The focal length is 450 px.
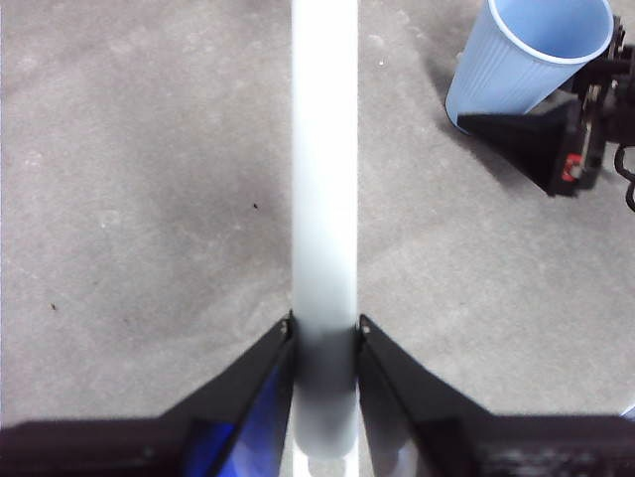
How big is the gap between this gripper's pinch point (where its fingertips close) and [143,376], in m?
0.206

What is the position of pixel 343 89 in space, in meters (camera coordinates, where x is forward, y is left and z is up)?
(0.115, -0.005, 0.038)

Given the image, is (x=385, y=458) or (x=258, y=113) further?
(x=258, y=113)

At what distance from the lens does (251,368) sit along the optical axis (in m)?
0.098

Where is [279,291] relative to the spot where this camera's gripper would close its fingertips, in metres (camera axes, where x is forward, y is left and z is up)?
(0.188, 0.033, -0.007)

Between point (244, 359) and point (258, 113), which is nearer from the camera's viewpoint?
point (244, 359)

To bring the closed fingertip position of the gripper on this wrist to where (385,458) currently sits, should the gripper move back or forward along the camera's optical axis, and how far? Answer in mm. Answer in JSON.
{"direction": "back", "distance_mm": 25}

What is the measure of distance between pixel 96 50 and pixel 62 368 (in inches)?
9.58

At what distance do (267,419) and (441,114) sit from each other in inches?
13.16

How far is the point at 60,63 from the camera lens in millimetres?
351

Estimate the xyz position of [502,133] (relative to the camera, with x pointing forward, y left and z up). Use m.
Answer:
(0.334, -0.131, 0.078)

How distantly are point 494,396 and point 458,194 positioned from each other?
150 mm

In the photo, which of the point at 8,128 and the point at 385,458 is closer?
the point at 385,458

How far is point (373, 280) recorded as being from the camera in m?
0.323

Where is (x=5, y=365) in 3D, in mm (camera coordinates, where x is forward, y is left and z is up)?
(278, 197, -78)

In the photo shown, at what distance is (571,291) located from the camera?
1.112 feet

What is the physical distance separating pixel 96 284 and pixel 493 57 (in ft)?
0.986

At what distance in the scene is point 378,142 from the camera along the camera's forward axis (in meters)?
0.363

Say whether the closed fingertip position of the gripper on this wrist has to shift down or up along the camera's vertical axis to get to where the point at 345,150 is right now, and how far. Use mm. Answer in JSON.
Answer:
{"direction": "up", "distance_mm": 52}

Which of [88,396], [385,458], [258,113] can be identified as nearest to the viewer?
[385,458]

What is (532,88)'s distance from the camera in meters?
0.302

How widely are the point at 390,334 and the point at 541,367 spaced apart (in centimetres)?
10.9

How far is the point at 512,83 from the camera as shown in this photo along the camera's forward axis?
0.999ft

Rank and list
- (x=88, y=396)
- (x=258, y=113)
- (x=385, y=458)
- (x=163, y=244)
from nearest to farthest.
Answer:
(x=385, y=458), (x=88, y=396), (x=163, y=244), (x=258, y=113)

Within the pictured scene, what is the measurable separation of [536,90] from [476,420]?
0.303 m

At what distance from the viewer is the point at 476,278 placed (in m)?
0.333

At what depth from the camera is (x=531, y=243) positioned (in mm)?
348
